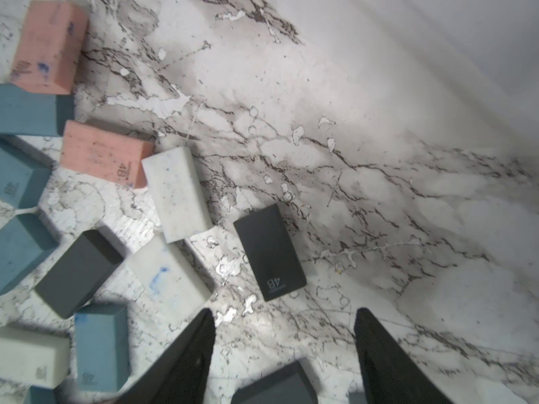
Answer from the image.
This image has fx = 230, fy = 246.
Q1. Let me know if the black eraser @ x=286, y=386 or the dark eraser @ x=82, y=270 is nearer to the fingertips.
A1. The black eraser, it's closer.

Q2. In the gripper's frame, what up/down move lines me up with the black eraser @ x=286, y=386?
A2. Move 5.5 cm down.

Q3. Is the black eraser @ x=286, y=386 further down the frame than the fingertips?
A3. Yes.

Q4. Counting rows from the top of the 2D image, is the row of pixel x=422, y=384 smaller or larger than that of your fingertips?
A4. The row number is larger for pixel x=422, y=384.

